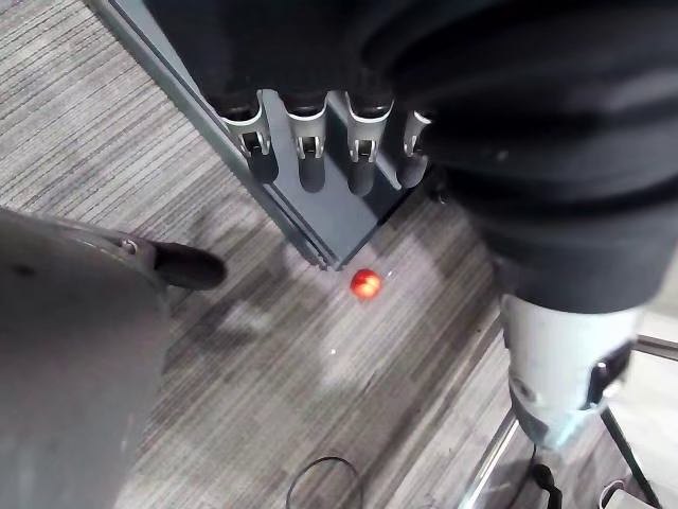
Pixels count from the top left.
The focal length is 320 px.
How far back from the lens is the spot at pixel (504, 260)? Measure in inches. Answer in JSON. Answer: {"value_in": 3.1}
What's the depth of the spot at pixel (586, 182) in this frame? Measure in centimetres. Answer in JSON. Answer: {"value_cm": 5.5}
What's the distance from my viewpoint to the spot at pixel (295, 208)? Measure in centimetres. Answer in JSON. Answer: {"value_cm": 48.2}
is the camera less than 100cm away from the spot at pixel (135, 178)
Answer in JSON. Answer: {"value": true}
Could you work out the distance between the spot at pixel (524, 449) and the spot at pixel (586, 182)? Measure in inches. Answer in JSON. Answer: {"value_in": 40.8}
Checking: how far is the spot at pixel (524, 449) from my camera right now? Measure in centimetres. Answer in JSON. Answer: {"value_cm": 85.6}
